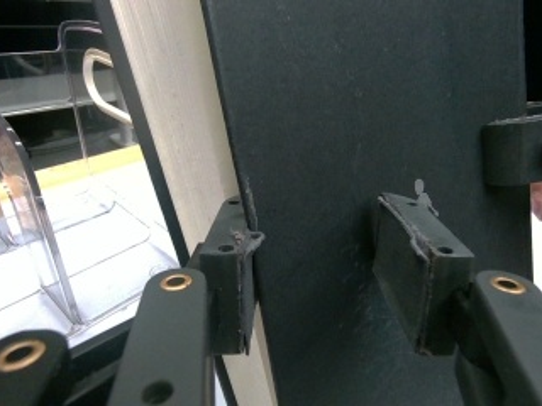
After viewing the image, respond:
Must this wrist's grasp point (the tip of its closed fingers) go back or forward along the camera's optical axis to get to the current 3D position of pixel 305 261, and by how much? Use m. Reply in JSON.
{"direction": "back", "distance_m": 0.022}

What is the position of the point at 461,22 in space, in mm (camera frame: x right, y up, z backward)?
(70, 67, -132)

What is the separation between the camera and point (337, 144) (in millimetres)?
91

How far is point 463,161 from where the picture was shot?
136mm

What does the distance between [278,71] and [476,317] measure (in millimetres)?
63

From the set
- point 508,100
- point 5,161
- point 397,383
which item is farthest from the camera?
point 5,161

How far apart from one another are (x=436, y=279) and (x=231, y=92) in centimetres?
5.6

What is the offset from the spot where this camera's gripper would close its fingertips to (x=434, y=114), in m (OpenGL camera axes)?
(0.038, 0.035, -0.003)

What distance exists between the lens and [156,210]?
0.33 meters

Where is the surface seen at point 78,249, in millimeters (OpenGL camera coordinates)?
(-142, -34, -274)

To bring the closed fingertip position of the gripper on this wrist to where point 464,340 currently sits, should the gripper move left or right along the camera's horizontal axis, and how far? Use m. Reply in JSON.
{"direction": "right", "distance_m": 0.022}

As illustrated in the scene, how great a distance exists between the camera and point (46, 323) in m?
0.22

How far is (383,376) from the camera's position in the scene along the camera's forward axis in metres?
0.10

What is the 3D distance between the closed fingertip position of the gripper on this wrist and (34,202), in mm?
136

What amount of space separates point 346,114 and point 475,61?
81mm

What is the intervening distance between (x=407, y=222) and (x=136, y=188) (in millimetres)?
319

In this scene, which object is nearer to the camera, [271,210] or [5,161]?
[271,210]

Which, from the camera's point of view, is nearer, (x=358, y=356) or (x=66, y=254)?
(x=358, y=356)

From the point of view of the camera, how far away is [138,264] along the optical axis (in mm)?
265

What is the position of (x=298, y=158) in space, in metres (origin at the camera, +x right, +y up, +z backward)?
(0.007, 0.011, -0.086)

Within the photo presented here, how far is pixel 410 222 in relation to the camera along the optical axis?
80mm

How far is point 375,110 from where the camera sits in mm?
96

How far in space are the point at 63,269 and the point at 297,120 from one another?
16.6cm

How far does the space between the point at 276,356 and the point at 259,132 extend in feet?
0.17

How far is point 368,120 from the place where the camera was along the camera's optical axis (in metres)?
0.10

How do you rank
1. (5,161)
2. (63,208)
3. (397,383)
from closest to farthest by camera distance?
(397,383), (5,161), (63,208)

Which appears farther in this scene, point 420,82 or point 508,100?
point 508,100
